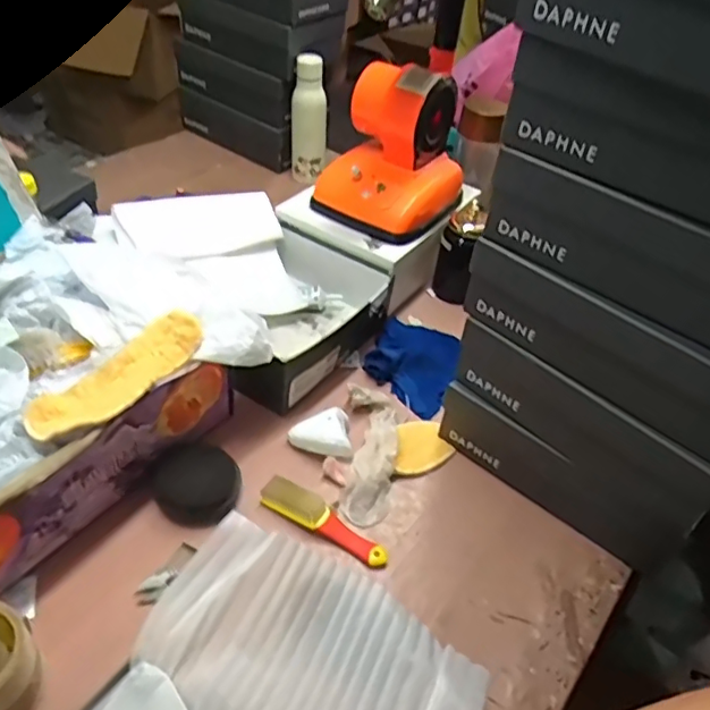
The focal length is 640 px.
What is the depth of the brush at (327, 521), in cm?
71.6
